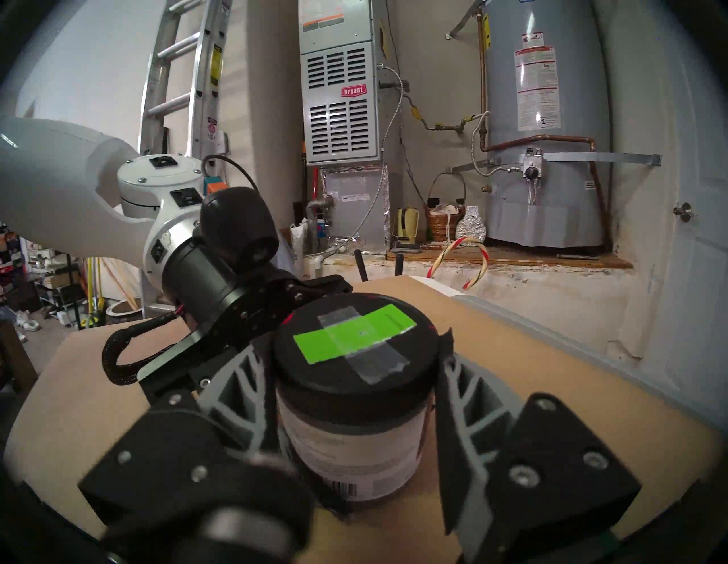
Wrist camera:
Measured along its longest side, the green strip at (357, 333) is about 0.049 meters.
